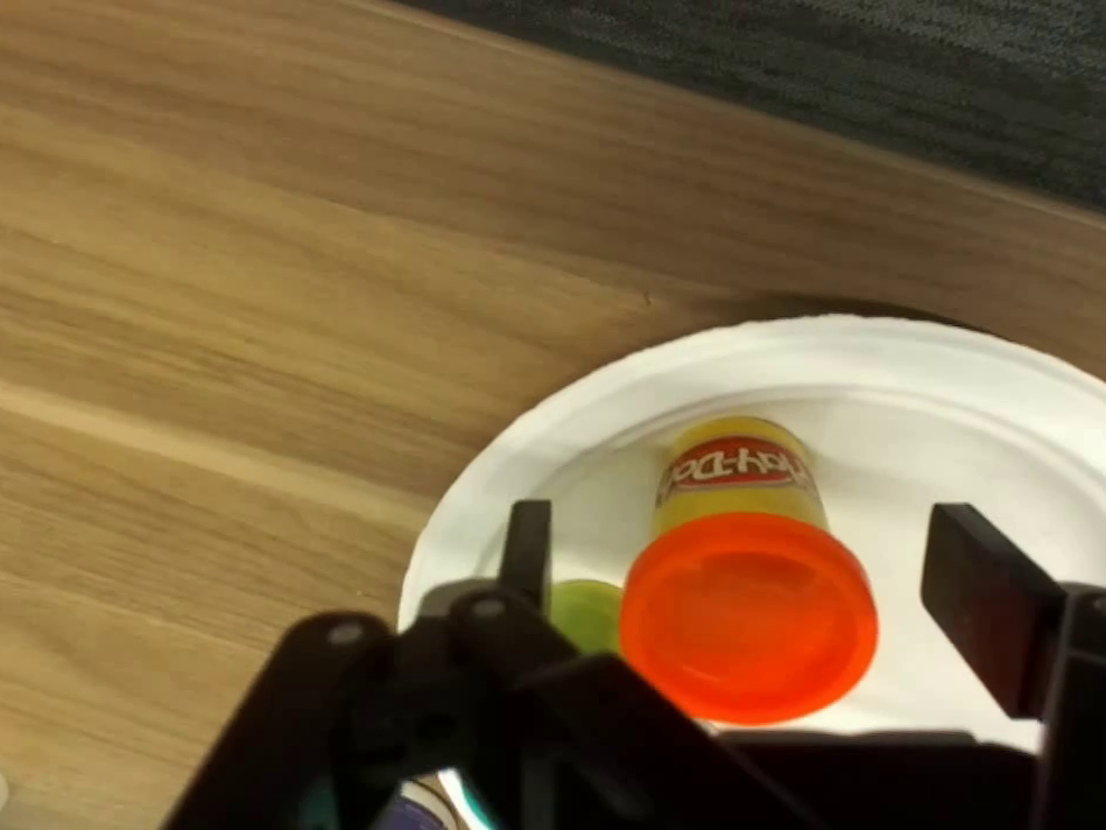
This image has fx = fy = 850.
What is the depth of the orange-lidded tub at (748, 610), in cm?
16.2
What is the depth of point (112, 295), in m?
0.217
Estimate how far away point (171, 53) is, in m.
0.185
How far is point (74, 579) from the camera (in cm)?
26.8
